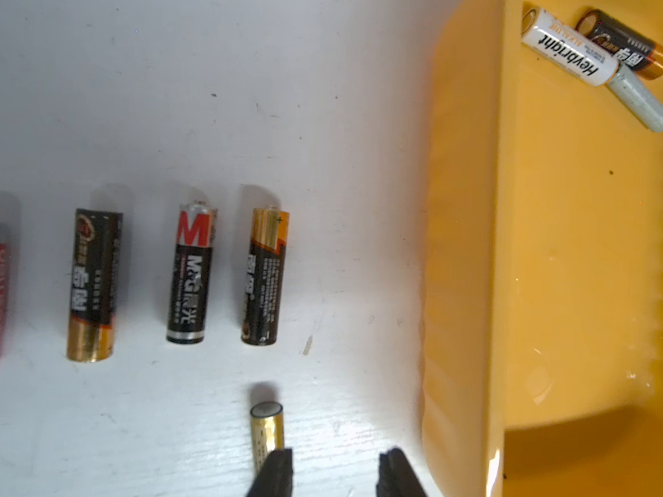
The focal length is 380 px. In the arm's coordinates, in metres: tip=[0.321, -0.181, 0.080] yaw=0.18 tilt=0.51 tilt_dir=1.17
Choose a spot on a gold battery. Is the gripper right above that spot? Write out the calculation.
Gold battery: at (266, 414)
Spot straight below the gripper: (291, 369)
Offset right in the picture ≈ -0.011 m
Offset up in the picture ≈ -0.012 m
Picture right, in the arm's axes = (cos(yaw), sin(yaw)) = (cos(0.18), sin(0.18)) = (0.984, 0.179)
Picture up, in the arm's axes = (-sin(yaw), cos(yaw)) = (-0.179, 0.984)
Move = offset right × picture right + offset up × picture up = -0.011 × (0.984, 0.179) + (-0.012) × (-0.179, 0.984) = (-0.009, -0.014) m
Goal = tip + move = (0.321, -0.181) + (-0.009, -0.014) = (0.312, -0.195) m
Distance to move = √((-0.009)² + (-0.014)²) = 0.017 m
Lined up (within 0.02 m)? 0.017 < 0.02, so yes
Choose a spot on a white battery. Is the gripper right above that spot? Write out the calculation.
White battery: at (548, 36)
Spot straight below the gripper: (291, 369)
Offset right in the picture ≈ 0.113 m
Offset up in the picture ≈ 0.135 m
Picture right, in the arm's axes = (cos(yaw), sin(yaw)) = (cos(0.18), sin(0.18)) = (0.984, 0.179)
Picture up, in the arm's axes = (-sin(yaw), cos(yaw)) = (-0.179, 0.984)
Move = offset right × picture right + offset up × picture up = 0.113 × (0.984, 0.179) + 0.135 × (-0.179, 0.984) = (0.087, 0.153) m
Goal = tip + move = (0.321, -0.181) + (0.087, 0.153) = (0.408, -0.028) m
Distance to move = √(0.087² + 0.153²) = 0.176 m
Lined up (within 0.02 m)? 0.176 ≥ 0.02, so no
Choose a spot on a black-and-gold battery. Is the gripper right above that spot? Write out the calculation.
Black-and-gold battery: at (97, 243)
Spot straight below the gripper: (291, 369)
Offset right in the picture ≈ -0.067 m
Offset up in the picture ≈ 0.051 m
Picture right, in the arm's axes = (cos(yaw), sin(yaw)) = (cos(0.18), sin(0.18)) = (0.984, 0.179)
Picture up, in the arm's axes = (-sin(yaw), cos(yaw)) = (-0.179, 0.984)
Move = offset right × picture right + offset up × picture up = -0.067 × (0.984, 0.179) + 0.051 × (-0.179, 0.984) = (-0.075, 0.038) m
Goal = tip + move = (0.321, -0.181) + (-0.075, 0.038) = (0.246, -0.143) m
Distance to move = √((-0.075)² + 0.038²) = 0.084 m
Lined up (within 0.02 m)? 0.084 ≥ 0.02, so no
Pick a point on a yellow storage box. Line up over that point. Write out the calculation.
Yellow storage box: at (635, 259)
Spot straight below the gripper: (291, 369)
Offset right in the picture ≈ 0.184 m
Offset up in the picture ≈ 0.040 m
Picture right, in the arm's axes = (cos(yaw), sin(yaw)) = (cos(0.18), sin(0.18)) = (0.984, 0.179)
Picture up, in the arm's axes = (-sin(yaw), cos(yaw)) = (-0.179, 0.984)
Move = offset right × picture right + offset up × picture up = 0.184 × (0.984, 0.179) + 0.040 × (-0.179, 0.984) = (0.174, 0.072) m
Goal = tip + move = (0.321, -0.181) + (0.174, 0.072) = (0.495, -0.109) m
Distance to move = √(0.174² + 0.072²) = 0.188 m
Lined up before moving (within 0.02 m)? 0.188 ≥ 0.02, so no
